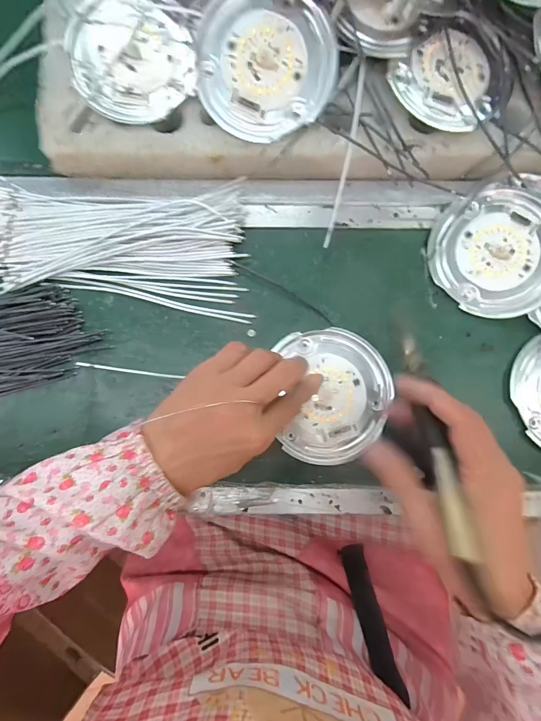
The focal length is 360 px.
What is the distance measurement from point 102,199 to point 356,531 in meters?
0.410

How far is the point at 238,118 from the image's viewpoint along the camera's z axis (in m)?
0.284

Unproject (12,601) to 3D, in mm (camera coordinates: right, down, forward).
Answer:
(-151, 140, 198)

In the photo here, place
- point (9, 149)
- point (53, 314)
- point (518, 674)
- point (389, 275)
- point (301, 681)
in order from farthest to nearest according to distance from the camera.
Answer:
point (9, 149)
point (389, 275)
point (53, 314)
point (301, 681)
point (518, 674)

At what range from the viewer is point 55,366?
282 mm

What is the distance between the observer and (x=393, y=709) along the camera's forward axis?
9.05 inches

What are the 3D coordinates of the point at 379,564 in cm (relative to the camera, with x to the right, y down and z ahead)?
(11.4, 21.6, 37.5)

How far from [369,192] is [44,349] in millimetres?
300

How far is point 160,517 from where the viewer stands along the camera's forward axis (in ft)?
0.720

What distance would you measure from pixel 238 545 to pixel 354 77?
44.2cm

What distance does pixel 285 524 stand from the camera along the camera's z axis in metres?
0.383

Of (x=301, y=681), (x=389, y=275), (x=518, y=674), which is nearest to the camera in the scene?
(x=518, y=674)

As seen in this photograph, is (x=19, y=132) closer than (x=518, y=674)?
No

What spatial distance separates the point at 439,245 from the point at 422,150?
77mm

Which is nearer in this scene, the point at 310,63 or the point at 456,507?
the point at 456,507

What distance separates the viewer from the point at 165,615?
12.94 inches

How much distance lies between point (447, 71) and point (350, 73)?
3.02 inches

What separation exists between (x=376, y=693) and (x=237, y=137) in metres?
0.415

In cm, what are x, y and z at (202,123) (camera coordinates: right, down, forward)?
(-5.4, -18.7, 28.7)

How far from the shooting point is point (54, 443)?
0.904ft

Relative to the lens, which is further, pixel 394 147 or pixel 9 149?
pixel 9 149

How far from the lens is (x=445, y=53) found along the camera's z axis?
295 millimetres

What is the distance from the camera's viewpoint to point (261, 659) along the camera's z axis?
0.779 feet
